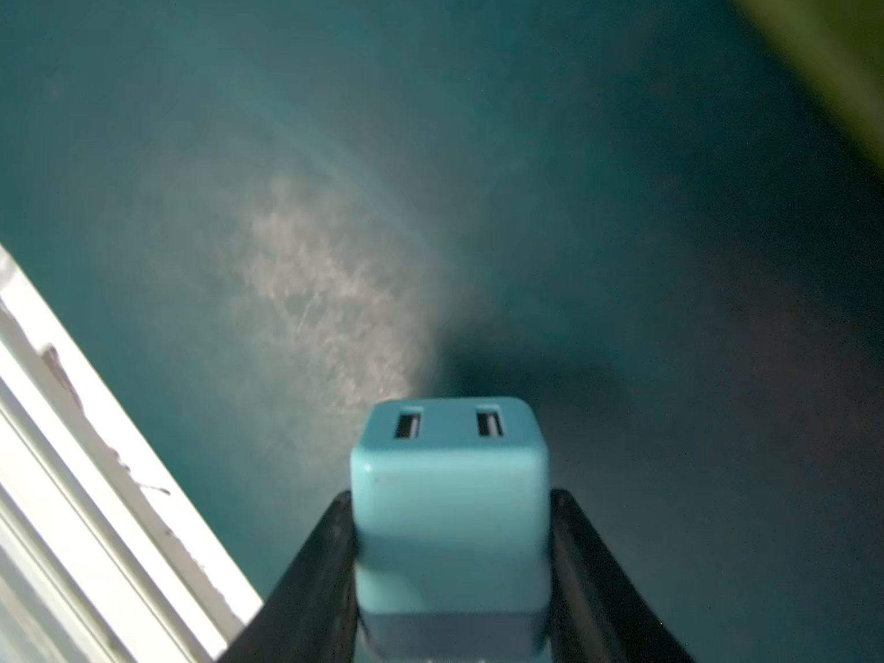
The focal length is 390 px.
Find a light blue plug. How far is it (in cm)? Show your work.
Pixel: (447, 460)
Opposite edges: (356, 531), (549, 526)
Apparent span = sqrt((549 - 356)^2 + (531 - 526)^2) = 193 px
True span: about 3.9 cm
Depth = focal length * true span / apparent span = 390 * 3.9 / 193 = 7.9 cm
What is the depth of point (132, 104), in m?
0.12
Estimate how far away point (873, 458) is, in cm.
11.8
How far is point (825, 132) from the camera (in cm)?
10.7
